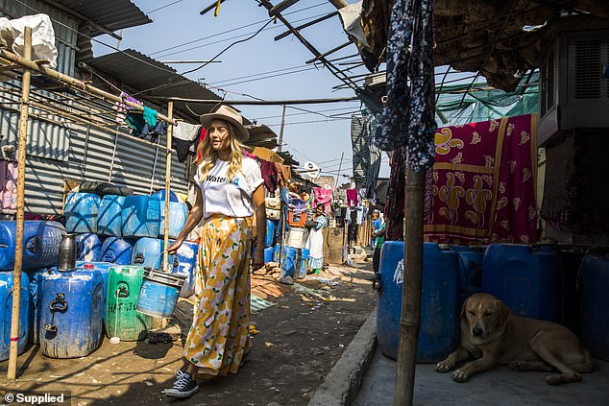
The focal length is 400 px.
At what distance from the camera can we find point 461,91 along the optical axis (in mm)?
6633

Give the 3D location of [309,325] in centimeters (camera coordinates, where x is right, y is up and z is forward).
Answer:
(9, -198, 650)

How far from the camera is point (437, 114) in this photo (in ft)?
23.0

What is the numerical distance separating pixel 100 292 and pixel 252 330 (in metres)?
2.04

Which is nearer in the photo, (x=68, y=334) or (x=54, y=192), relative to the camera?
(x=68, y=334)

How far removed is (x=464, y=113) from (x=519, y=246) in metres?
3.94

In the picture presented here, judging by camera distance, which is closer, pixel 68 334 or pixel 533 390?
pixel 533 390

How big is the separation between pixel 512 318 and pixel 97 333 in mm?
4107

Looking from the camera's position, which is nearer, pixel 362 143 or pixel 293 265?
pixel 362 143

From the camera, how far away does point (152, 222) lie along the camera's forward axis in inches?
279

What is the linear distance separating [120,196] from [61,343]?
4.01 meters

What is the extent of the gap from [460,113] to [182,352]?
5699 mm

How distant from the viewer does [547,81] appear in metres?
4.14

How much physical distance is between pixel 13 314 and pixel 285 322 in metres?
4.02

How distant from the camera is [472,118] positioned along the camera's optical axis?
677 centimetres

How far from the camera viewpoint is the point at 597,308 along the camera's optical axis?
3.24m

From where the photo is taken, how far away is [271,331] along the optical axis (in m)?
5.90

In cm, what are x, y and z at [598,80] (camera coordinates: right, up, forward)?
(263, 110, 361)

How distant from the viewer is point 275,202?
11.8 m

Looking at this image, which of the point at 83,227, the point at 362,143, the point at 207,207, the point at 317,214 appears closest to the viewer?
the point at 207,207

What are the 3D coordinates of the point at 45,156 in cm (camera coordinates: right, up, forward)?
(-471, 84, 734)

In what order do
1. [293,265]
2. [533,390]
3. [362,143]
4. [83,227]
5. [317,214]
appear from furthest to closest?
1. [317,214]
2. [293,265]
3. [362,143]
4. [83,227]
5. [533,390]

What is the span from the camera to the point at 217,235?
3.38m
